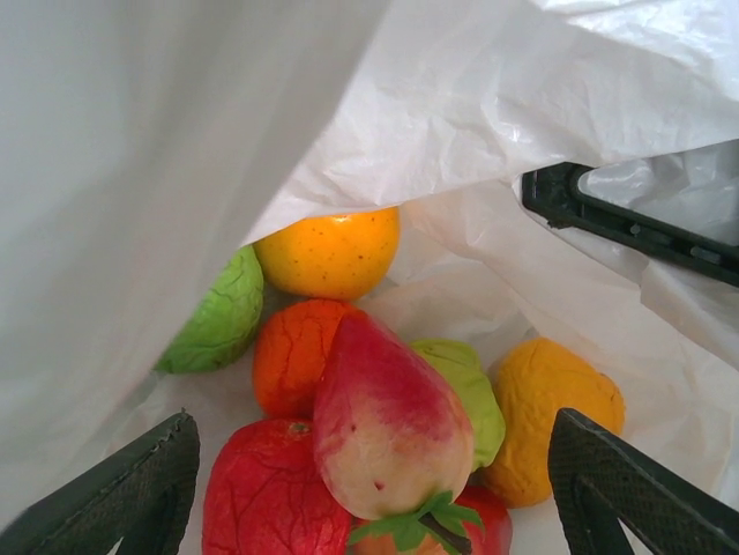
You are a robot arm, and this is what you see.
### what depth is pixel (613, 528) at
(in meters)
0.080

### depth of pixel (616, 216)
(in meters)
0.130

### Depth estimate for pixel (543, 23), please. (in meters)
0.098

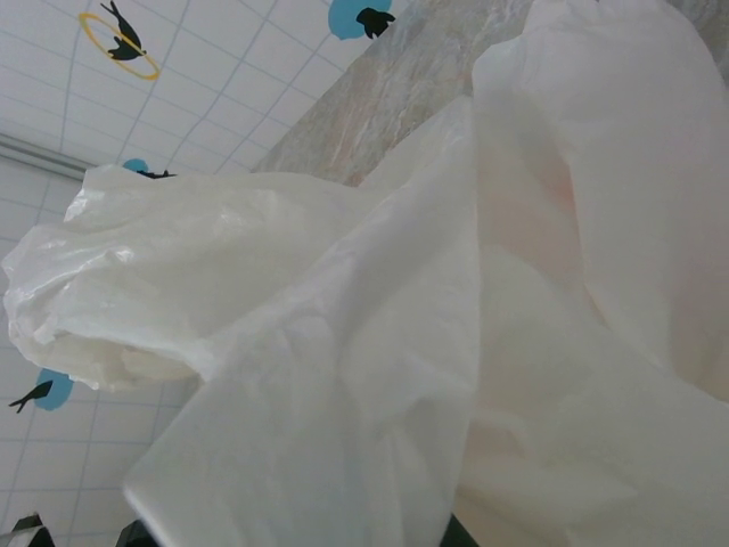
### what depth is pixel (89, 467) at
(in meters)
0.712

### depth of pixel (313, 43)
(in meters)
0.559

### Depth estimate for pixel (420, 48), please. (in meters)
0.437

